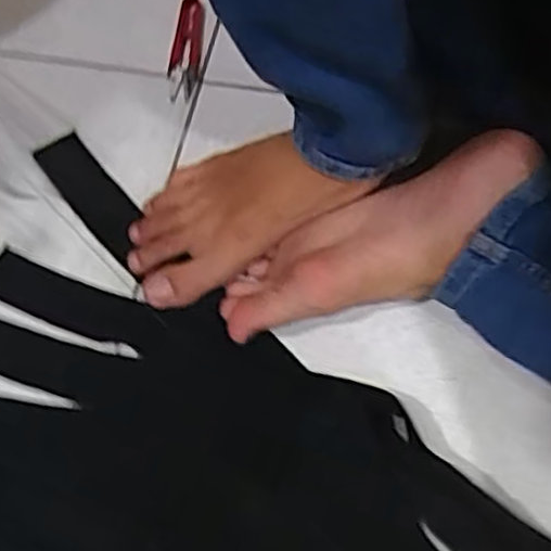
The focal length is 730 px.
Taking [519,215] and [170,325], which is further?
[170,325]

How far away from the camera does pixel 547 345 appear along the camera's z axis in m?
0.463

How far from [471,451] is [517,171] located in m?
0.184

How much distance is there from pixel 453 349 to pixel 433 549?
131mm

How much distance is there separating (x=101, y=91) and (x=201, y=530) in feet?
1.202

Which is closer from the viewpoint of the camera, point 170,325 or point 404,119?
point 404,119

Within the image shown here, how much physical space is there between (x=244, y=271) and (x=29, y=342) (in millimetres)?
165

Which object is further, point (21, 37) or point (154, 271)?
point (21, 37)

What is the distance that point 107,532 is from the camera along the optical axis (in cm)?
46.6

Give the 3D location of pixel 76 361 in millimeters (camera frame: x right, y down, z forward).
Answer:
(-143, 62, 529)

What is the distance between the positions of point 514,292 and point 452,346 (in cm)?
5.9

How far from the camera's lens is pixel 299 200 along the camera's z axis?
20.12 inches

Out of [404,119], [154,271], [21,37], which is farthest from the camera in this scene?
[21,37]

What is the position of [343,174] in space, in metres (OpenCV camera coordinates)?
(0.046, -0.069, 0.496)

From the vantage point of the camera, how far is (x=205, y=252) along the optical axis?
516mm

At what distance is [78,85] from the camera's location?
0.620 metres

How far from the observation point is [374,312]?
0.516 m

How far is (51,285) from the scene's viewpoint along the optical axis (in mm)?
554

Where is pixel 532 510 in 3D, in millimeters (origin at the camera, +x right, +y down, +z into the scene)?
(162, 148, 457)

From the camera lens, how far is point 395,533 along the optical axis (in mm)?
448

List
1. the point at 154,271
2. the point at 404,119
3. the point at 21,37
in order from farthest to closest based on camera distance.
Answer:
the point at 21,37 → the point at 154,271 → the point at 404,119

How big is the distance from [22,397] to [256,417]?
6.54 inches

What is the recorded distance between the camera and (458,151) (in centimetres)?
49.1
